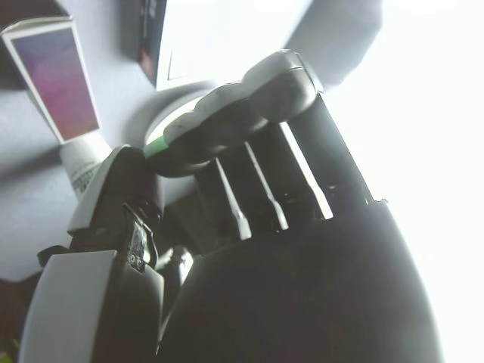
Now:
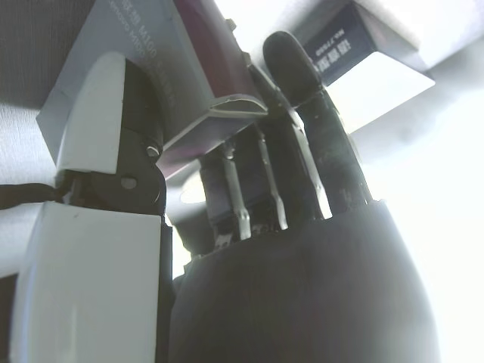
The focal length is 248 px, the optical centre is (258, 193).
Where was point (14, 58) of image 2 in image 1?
out of view
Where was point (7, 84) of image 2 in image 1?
out of view
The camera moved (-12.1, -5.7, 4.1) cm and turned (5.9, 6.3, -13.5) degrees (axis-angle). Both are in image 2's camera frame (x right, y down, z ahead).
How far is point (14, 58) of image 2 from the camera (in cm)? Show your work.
In image 1: out of view, so can't triangulate
Depth ≈ 10.9 cm
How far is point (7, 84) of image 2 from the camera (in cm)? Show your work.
In image 1: out of view, so can't triangulate
Depth ≈ 12.0 cm
